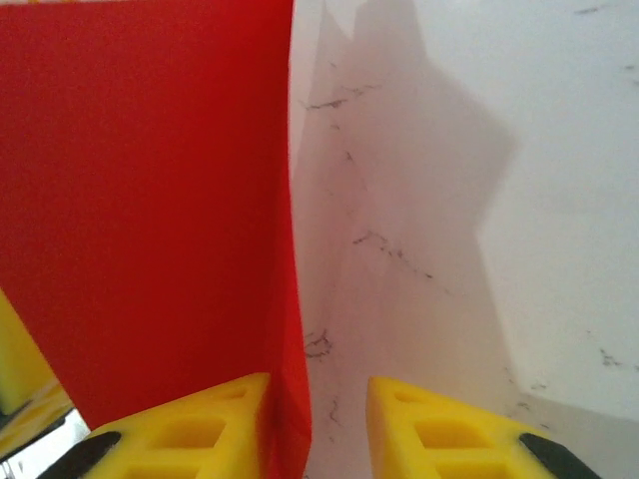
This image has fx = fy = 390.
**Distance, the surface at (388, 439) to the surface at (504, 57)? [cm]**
7.9

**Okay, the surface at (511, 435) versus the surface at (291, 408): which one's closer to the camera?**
surface at (511, 435)

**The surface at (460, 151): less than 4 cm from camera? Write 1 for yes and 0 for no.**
0

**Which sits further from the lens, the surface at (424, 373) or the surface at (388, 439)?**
surface at (424, 373)

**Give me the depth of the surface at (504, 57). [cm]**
8.2

